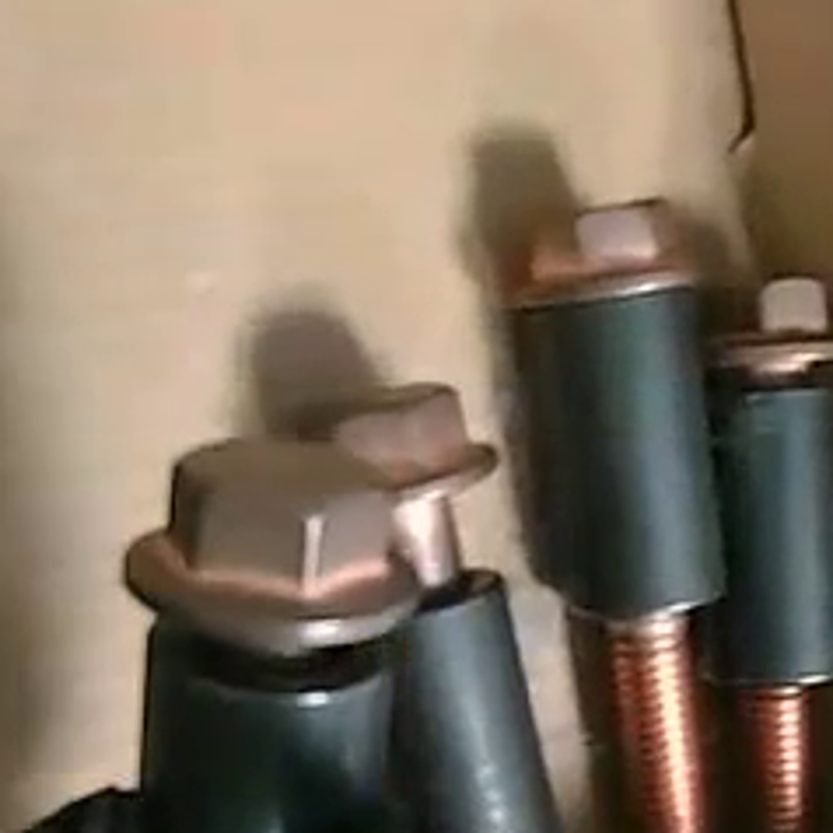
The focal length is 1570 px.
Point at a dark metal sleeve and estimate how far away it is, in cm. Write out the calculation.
Position in the image: (614, 365)
Edge pixels: (604, 298), (639, 614)
Size in pixels = √((639 - 604)² + (614 - 298)²) = 318 px
Real size ≈ 3.5 cm
Depth = focal length × real size / size in pixels = 1570 × 3.5 / 318 = 17.3 cm
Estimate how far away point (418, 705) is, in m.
0.166
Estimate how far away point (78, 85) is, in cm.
15.8
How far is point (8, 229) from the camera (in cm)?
15.3
